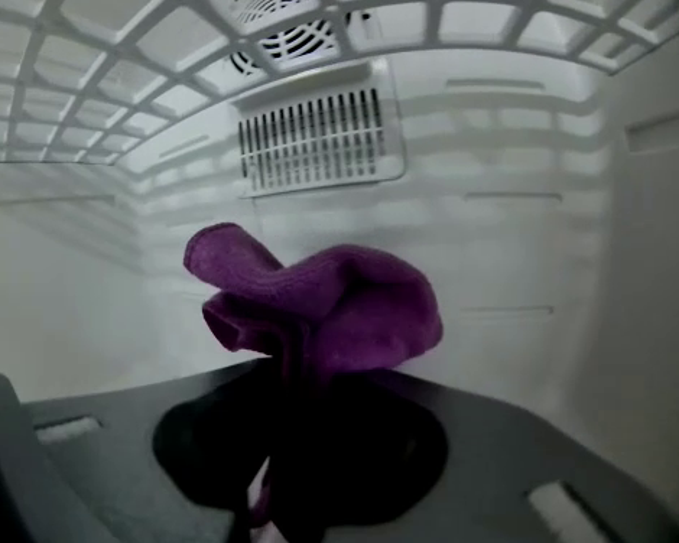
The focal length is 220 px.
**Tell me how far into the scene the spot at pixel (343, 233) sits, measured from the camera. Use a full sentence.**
The spot at pixel (343, 233) is at a depth of 11.6 centimetres.

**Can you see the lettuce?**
No.

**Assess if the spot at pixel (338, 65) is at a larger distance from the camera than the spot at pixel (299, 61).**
Yes.

